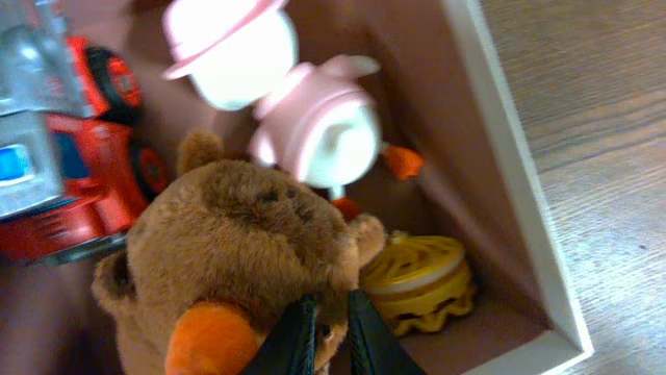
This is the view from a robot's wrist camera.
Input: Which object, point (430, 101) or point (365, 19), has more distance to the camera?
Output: Point (365, 19).
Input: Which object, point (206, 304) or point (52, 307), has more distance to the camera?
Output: Point (52, 307).
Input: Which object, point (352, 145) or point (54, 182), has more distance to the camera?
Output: Point (352, 145).
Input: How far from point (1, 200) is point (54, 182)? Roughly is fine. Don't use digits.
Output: Fourteen millimetres.
